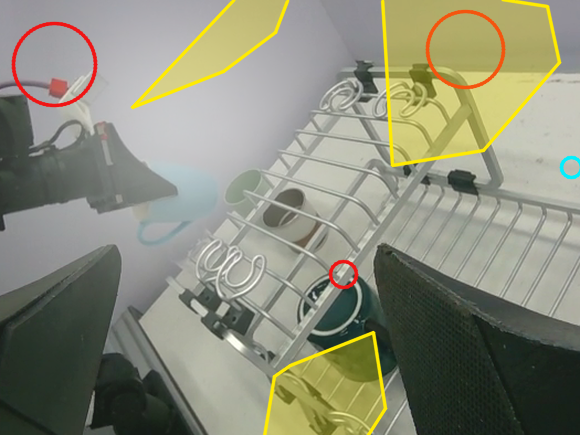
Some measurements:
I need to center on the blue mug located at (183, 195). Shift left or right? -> With respect to the fingers, the blue mug located at (183, 195) is located on the left.
